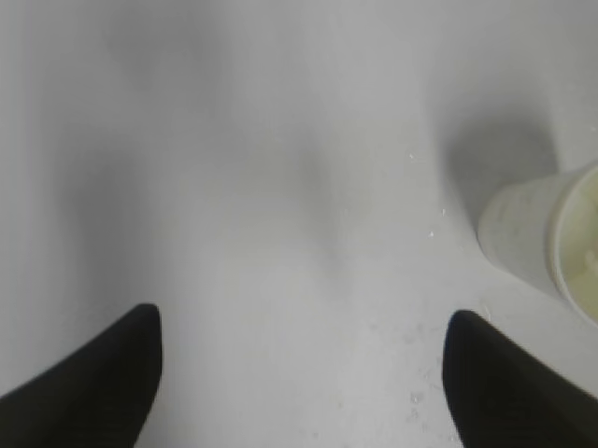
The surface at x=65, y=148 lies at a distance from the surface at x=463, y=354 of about 23.2 cm.
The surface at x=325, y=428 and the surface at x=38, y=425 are 21.6 cm apart.
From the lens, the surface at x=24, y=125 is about 25.5 cm away.
